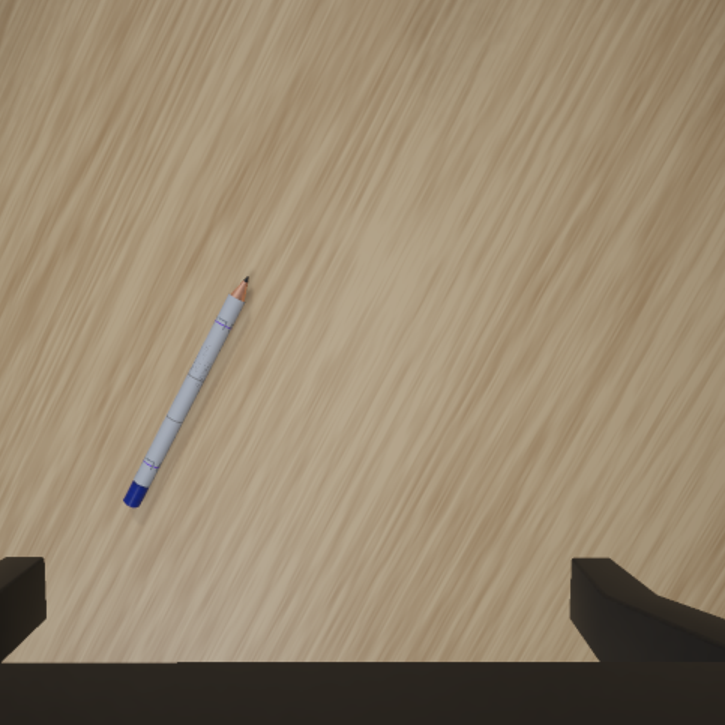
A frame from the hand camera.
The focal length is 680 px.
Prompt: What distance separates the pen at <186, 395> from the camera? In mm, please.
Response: 344 mm

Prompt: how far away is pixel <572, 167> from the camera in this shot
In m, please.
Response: 0.336 m

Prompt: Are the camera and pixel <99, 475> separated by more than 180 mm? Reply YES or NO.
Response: YES

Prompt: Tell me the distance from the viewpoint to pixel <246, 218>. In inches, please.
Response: 13.6 in

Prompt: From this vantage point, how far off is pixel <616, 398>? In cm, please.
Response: 34.2 cm

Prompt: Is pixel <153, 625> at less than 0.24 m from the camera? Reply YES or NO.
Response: NO

